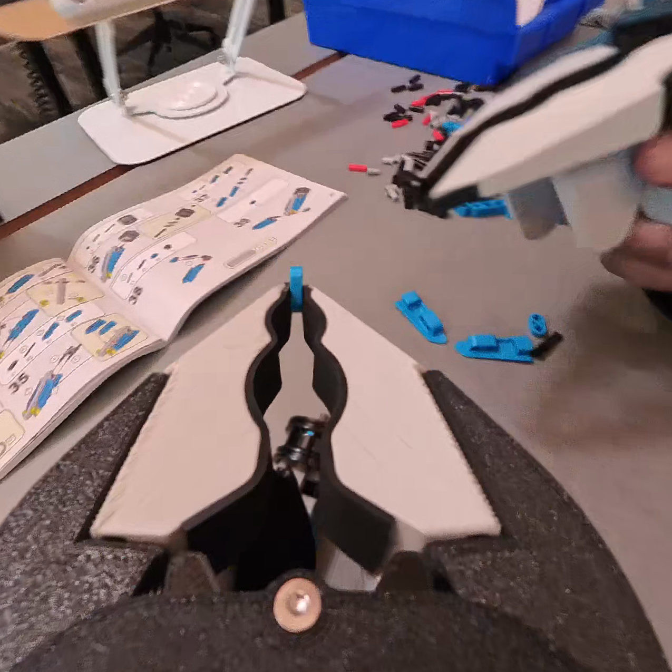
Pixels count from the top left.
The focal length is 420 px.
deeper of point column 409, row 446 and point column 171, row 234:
point column 171, row 234
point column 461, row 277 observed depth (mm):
283
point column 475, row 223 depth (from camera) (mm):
315
